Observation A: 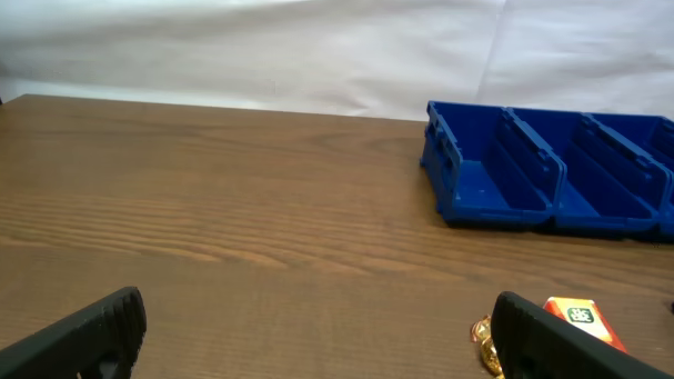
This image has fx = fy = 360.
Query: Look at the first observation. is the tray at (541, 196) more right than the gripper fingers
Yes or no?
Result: yes
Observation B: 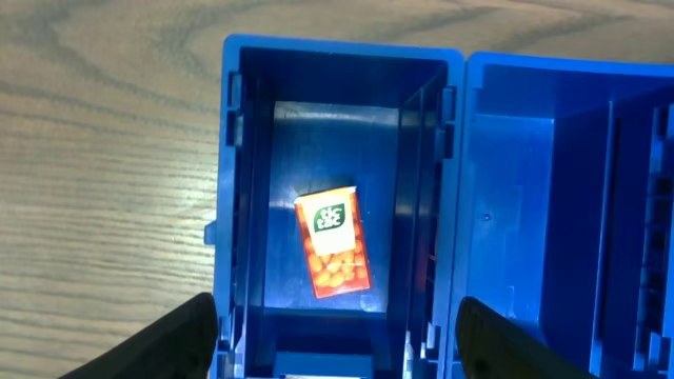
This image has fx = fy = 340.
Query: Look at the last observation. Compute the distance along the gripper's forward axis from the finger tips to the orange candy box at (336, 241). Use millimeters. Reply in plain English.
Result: About 90 mm along the axis.
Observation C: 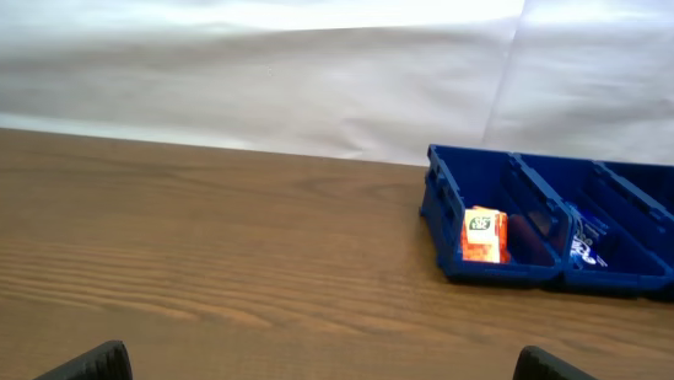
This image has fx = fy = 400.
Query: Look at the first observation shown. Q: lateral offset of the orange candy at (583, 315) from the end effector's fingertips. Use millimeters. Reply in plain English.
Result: My estimate is 209 mm to the right.
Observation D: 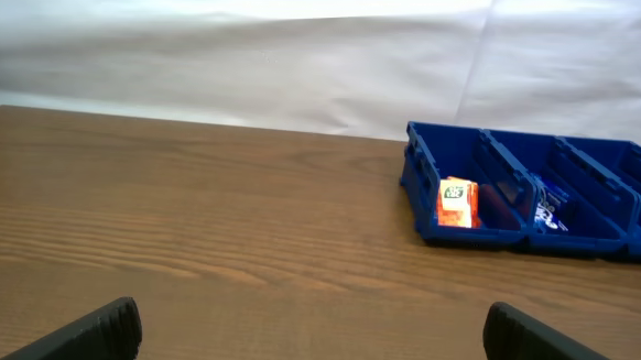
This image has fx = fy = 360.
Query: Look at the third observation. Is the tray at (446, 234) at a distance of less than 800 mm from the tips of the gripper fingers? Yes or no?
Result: yes
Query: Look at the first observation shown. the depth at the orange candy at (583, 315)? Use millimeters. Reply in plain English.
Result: I'd estimate 286 mm.
